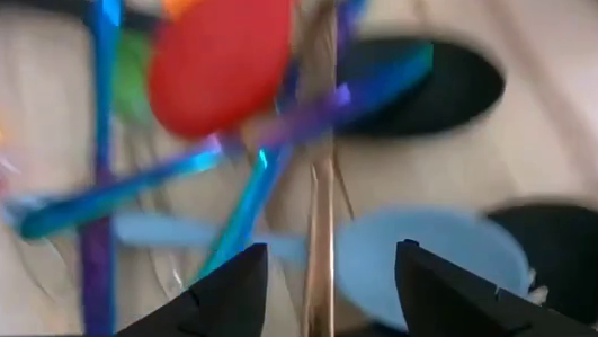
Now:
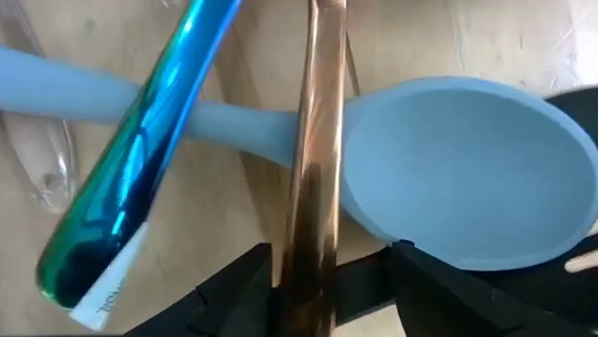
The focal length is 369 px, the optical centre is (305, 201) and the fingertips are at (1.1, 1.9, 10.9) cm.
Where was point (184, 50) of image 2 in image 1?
[243, 210]
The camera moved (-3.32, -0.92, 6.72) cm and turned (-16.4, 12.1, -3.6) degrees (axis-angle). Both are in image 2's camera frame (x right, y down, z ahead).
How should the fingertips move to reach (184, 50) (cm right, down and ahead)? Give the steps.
In image 1: (243, 210)
Lens distortion: small
With the camera's turn undone = (243, 210) rotated by (16.4, -12.1, 3.6) degrees = (157, 92)
Disparity in y = 92 - 50 = 42 px
Pixels from centre = 92 - 201 = -109 px
Depth = (focal length × move down - pixels from centre × move ahead) / disparity = (369 × (-0.92) - (-109) × 6.72) / 42 = (-339.48 - (-732.48)) / 42 = 393 / 42 = 9.4 cm
Right of the camera = (x - centre x) × depth / focal length = (184 - 305) × 9.4 / 369 = -3.1 cm
Down from the camera = (y - centre y) × depth / focal length = (50 - 201) × 9.4 / 369 = -3.8 cm
Offset = (right, down, depth) - fingertips = (-3.1, -3.8, 9.4) - (1.1, 1.9, 10.9) = (-4.2, -5.7, -1.5) cm
If I closed now, would that point be between the fingertips? no
